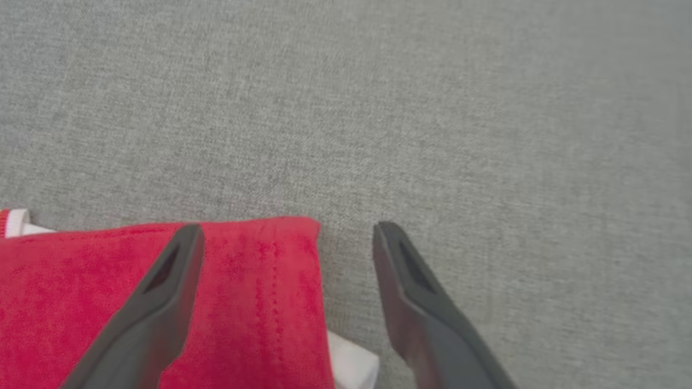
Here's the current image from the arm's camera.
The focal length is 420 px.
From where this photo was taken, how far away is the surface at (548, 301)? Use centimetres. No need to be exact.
13cm
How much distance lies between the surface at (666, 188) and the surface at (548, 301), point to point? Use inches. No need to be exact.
2in
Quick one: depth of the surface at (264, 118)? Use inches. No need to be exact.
5in
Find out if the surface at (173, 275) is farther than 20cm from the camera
no
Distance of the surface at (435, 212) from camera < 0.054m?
no
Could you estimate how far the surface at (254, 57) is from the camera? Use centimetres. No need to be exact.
14cm
